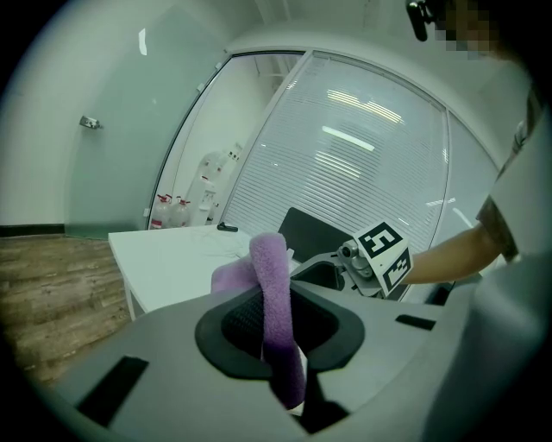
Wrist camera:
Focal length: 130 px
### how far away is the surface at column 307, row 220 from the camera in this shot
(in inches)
25.1 inches.

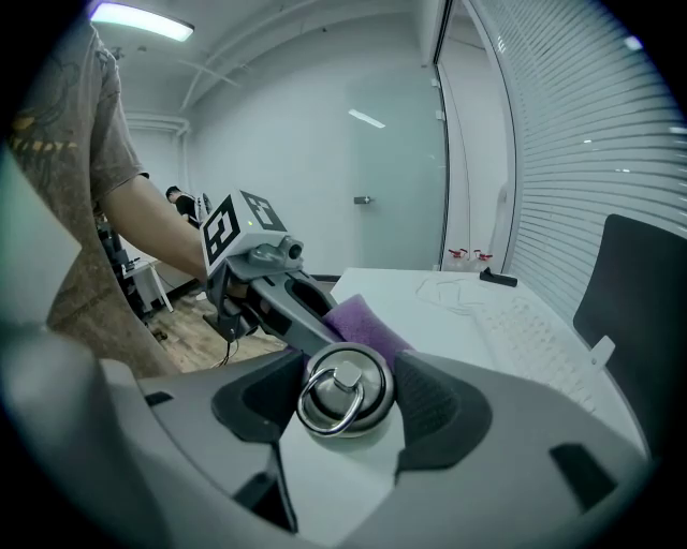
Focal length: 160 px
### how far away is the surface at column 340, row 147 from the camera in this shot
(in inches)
56.9 inches.

